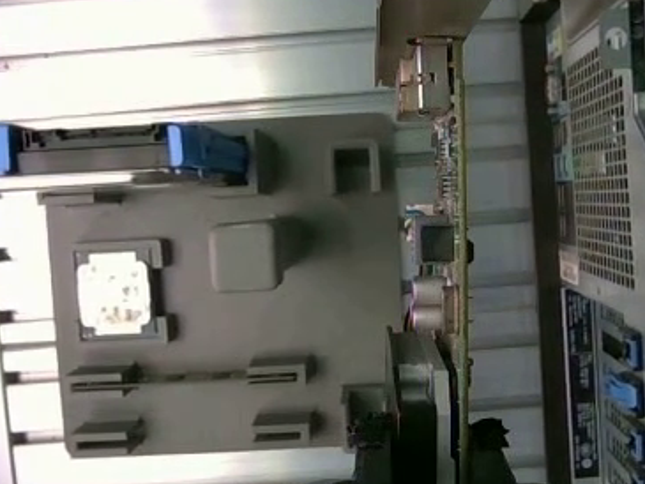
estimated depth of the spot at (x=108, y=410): 17.8 inches
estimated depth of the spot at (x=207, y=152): 12.3 inches
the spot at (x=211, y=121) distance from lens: 17.4 inches
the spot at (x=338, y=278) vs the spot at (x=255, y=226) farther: the spot at (x=338, y=278)
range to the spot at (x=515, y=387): 17.1 inches
